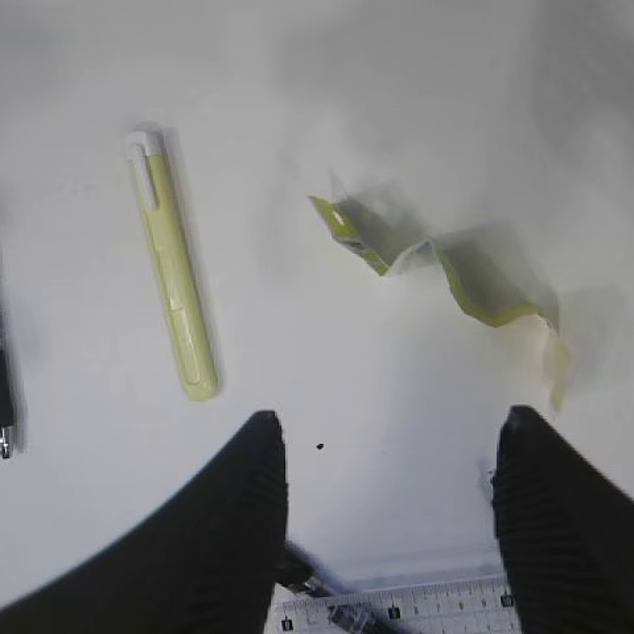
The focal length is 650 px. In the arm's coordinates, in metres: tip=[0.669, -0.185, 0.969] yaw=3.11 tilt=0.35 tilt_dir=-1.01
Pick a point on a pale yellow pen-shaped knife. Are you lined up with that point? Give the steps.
Pale yellow pen-shaped knife: pixel (172, 279)
Going straight down, the gripper lands at: (454, 299)
Error right in the picture ≈ -0.133 m
Error up in the picture ≈ 0.005 m
Picture right, in the arm's axes = (cos(yaw), sin(yaw)) = (cos(3.11), sin(3.11)) = (-1.000, 0.032)
Picture up, in the arm's axes = (-sin(yaw), cos(yaw)) = (-0.032, -1.000)
Move = error right * picture right + error up * picture up = -0.133 * (-1.000, 0.032) + 0.005 * (-0.032, -1.000) = (0.133, -0.009) m
New position = tip + move = (0.669, -0.185) + (0.133, -0.009) = (0.802, -0.194) m
Length of the move = sqrt(0.133^2 + (-0.009)^2) = 0.133 m
Lined up (within 0.02 m)? 0.133 >= 0.02, so no
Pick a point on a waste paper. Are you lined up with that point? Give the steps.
Waste paper: pixel (443, 264)
Going straight down, the gripper lands at: (454, 299)
Error right in the picture ≈ -0.004 m
Error up in the picture ≈ 0.015 m
Picture right, in the arm's axes = (cos(yaw), sin(yaw)) = (cos(3.11), sin(3.11)) = (-1.000, 0.032)
Picture up, in the arm's axes = (-sin(yaw), cos(yaw)) = (-0.032, -1.000)
Move = error right * picture right + error up * picture up = -0.004 * (-1.000, 0.032) + 0.015 * (-0.032, -1.000) = (0.004, -0.015) m
New position = tip + move = (0.669, -0.185) + (0.004, -0.015) = (0.673, -0.200) m
Length of the move = sqrt(0.004^2 + (-0.015)^2) = 0.016 m
Lined up (within 0.02 m)? 0.016 < 0.02, so yes
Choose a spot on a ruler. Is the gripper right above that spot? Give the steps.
Ruler: pixel (403, 606)
Going straight down, the gripper lands at: (454, 299)
Error right in the picture ≈ -0.019 m
Error up in the picture ≈ -0.136 m
Picture right, in the arm's axes = (cos(yaw), sin(yaw)) = (cos(3.11), sin(3.11)) = (-1.000, 0.032)
Picture up, in the arm's axes = (-sin(yaw), cos(yaw)) = (-0.032, -1.000)
Move = error right * picture right + error up * picture up = -0.019 * (-1.000, 0.032) + (-0.136) * (-0.032, -1.000) = (0.023, 0.135) m
New position = tip + move = (0.669, -0.185) + (0.023, 0.135) = (0.692, -0.050) m
Length of the move = sqrt(0.023^2 + 0.135^2) = 0.137 m
Lined up (within 0.02 m)? 0.137 >= 0.02, so no
